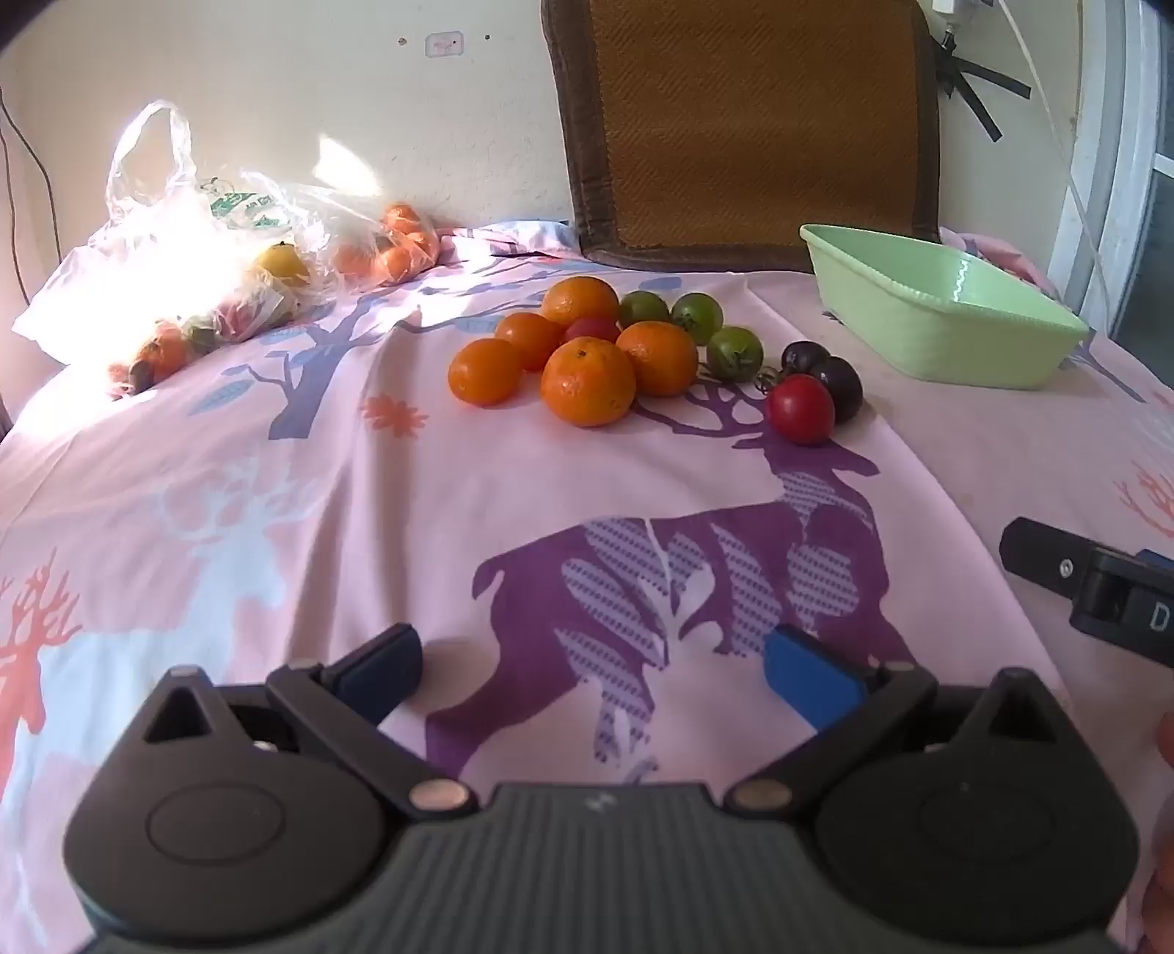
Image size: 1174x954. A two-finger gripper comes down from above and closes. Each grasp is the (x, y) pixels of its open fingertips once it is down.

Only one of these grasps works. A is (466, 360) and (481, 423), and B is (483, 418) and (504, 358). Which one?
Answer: A

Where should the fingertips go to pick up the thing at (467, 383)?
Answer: [[412, 403], [561, 371]]

